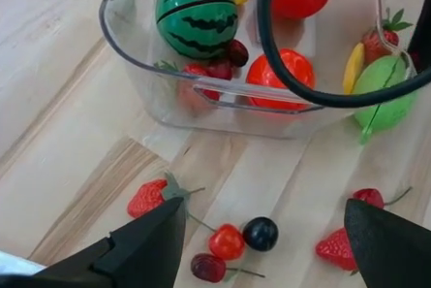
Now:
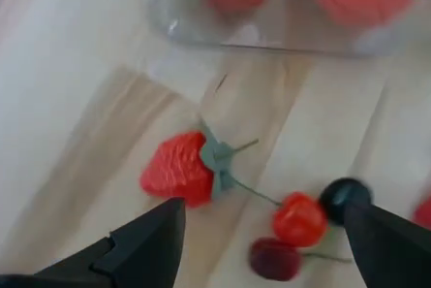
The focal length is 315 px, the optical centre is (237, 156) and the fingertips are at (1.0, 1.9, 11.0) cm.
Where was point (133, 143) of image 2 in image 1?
[126, 184]
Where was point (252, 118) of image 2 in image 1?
[205, 174]
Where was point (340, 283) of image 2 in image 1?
out of view
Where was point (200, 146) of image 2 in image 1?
[162, 188]
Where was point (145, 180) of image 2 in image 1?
[130, 207]
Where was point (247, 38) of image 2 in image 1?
[206, 124]
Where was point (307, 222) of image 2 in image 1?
[231, 243]
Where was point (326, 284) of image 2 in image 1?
out of view
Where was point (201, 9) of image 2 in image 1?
[178, 107]
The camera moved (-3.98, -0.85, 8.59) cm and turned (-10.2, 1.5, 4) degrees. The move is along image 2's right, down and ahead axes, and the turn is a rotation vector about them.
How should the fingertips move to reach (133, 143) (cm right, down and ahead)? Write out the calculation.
Match in image 1: (126, 184)
Lens distortion: small
Without the rotation = (126, 184) rotated by (10.2, -1.5, -4) degrees = (117, 136)
Shift in x = 117 - 133 = -16 px
Pixels from centre = 117 - 237 = -120 px
Depth = (focal length * move right - pixels from centre * move ahead) / shift = (315 * (-3.98) - (-120) * 8.59) / (-16) = (-1253.7 - (-1030.8)) / (-16) = -222.9 / (-16) = 13.9 cm
Right of the camera = (x - centre x) * depth / focal length = (133 - 237) * 13.9 / 315 = -4.6 cm
Down from the camera = (y - centre y) * depth / focal length = (143 - 156) * 13.9 / 315 = -0.6 cm
From the fingertips = (right, down, depth) - fingertips = (-4.6, -0.6, 13.9) - (1.0, 1.9, 11.0) = (-5.6, -2.5, 2.9) cm
Between the fingers? no
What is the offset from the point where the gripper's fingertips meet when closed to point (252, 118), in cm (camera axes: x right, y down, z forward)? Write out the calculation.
Match in image 1: (205, 174)
Lens distortion: small
Without the rotation = (205, 174) rotated by (10.2, -1.5, -4) degrees = (196, 120)
Shift in x = 196 - 252 = -56 px
Pixels from centre = 196 - 237 = -41 px
Depth = (focal length * move right - pixels from centre * move ahead) / shift = (315 * (-3.98) - (-41) * 8.59) / (-56) = (-1253.7 - (-352.19)) / (-56) = -901.51 / (-56) = 16.1 cm
Right of the camera = (x - centre x) * depth / focal length = (252 - 237) * 16.1 / 315 = 0.8 cm
Down from the camera = (y - centre y) * depth / focal length = (118 - 156) * 16.1 / 315 = -1.9 cm
From the fingertips = (right, down, depth) - fingertips = (0.8, -1.9, 16.1) - (1.0, 1.9, 11.0) = (-0.2, -3.8, 5.1) cm
Between the fingers? no
